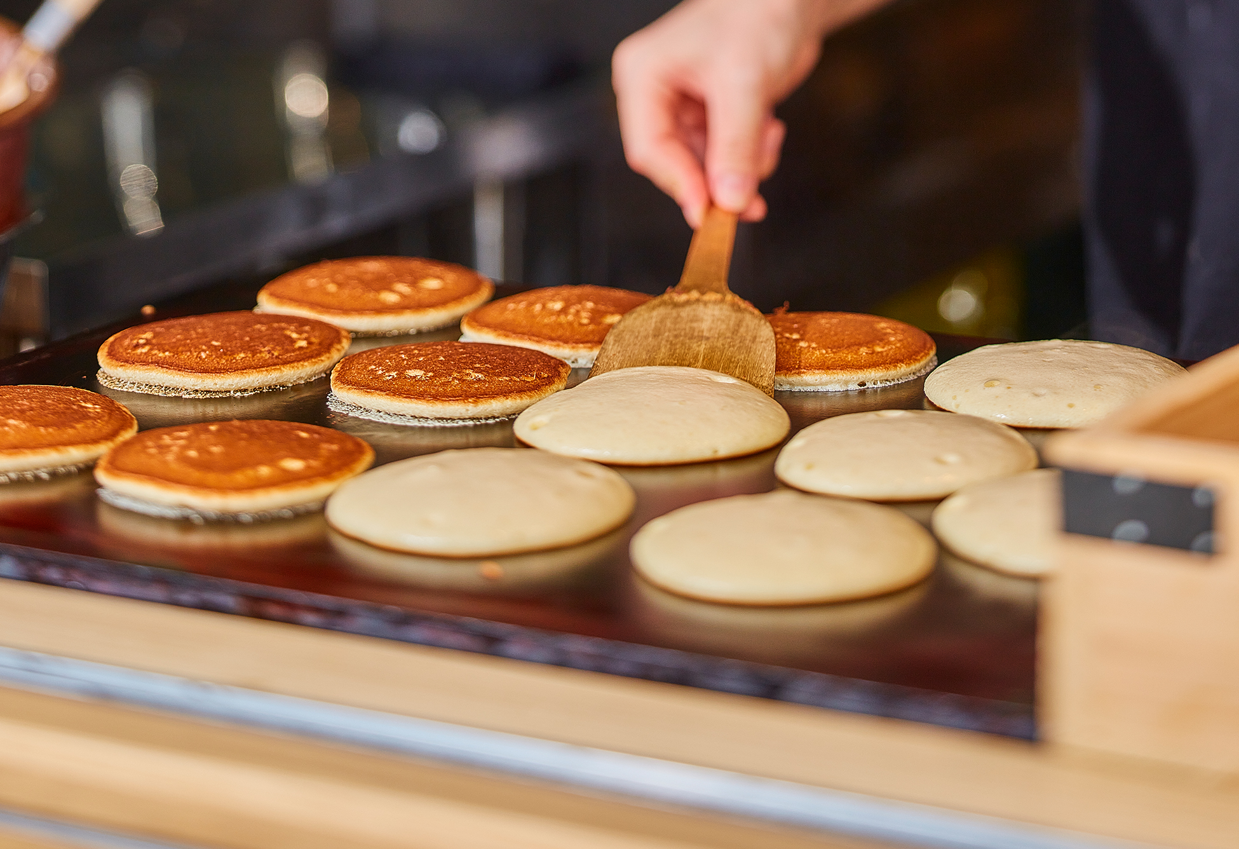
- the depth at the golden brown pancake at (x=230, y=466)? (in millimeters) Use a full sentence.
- The golden brown pancake at (x=230, y=466) has a depth from the camera of 779 mm.
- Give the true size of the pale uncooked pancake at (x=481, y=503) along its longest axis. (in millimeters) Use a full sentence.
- Measured end to end, the pale uncooked pancake at (x=481, y=503) is approximately 113 mm.
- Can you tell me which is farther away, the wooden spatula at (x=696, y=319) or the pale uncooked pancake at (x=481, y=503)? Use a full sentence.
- Between the wooden spatula at (x=696, y=319) and the pale uncooked pancake at (x=481, y=503), the one lying at greater depth is the wooden spatula.
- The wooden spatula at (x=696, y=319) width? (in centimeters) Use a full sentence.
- The width across the wooden spatula at (x=696, y=319) works out to 7.5 cm.
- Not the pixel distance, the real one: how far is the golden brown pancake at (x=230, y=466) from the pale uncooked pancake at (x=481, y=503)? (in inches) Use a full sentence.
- Between the golden brown pancake at (x=230, y=466) and the pale uncooked pancake at (x=481, y=503), the distance is 4.1 in.
